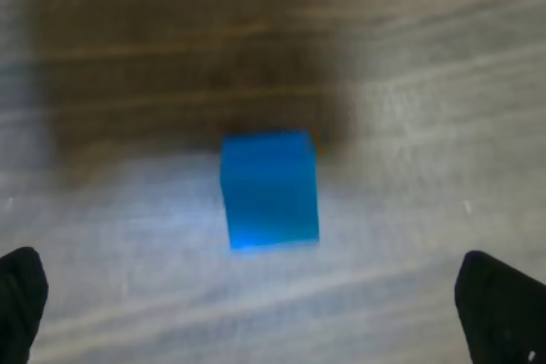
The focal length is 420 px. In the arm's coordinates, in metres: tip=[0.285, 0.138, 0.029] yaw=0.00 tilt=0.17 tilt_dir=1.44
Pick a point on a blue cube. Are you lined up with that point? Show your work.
Blue cube: pixel (270, 191)
Going straight down, the gripper lands at: (253, 229)
Offset right in the picture ≈ 0.005 m
Offset up in the picture ≈ 0.012 m
Picture right, in the arm's axes = (cos(yaw), sin(yaw)) = (cos(0.00), sin(0.00)) = (1.000, 0.000)
Picture up, in the arm's axes = (-sin(yaw), cos(yaw)) = (0.000, 1.000)
Move = offset right × picture right + offset up × picture up = 0.005 × (1.000, 0.000) + 0.012 × (0.000, 1.000) = (0.005, 0.012) m
New position = tip + move = (0.285, 0.138) + (0.005, 0.012) = (0.290, 0.150) m
Distance to move = √(0.005² + 0.012²) = 0.013 m
Lined up (within 0.02 m)? 0.013 < 0.02, so yes
